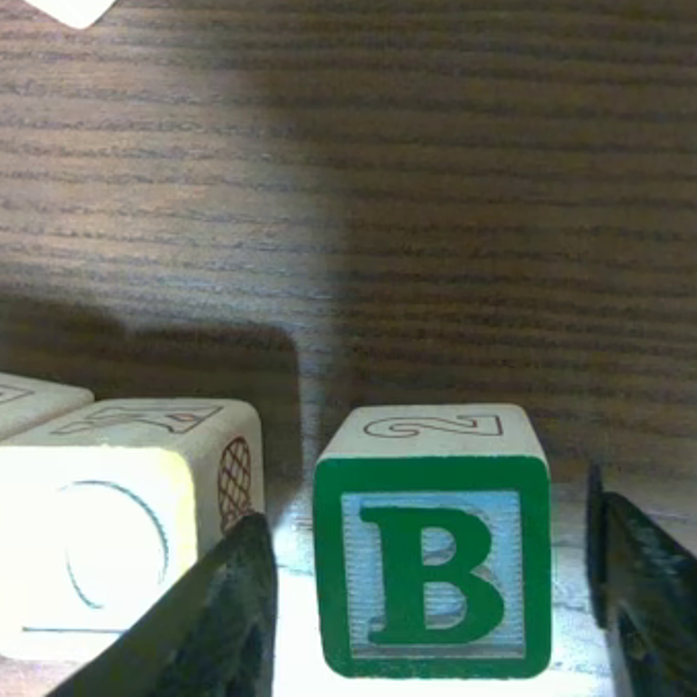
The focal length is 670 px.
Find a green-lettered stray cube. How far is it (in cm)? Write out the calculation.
Position in the image: (430, 471)
Edge pixels: (315, 541), (547, 541)
Apparent size = 547 - 315 = 232 px
Physical size ≈ 2.9 cm
Distance = focal length * physical size / apparent size = 670 * 2.9 / 232 = 8.4 cm
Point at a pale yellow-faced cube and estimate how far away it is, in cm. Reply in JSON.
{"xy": [120, 490], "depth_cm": 8.7}
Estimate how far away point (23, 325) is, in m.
0.117
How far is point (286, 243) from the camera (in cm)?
11.2
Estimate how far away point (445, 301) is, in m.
0.112
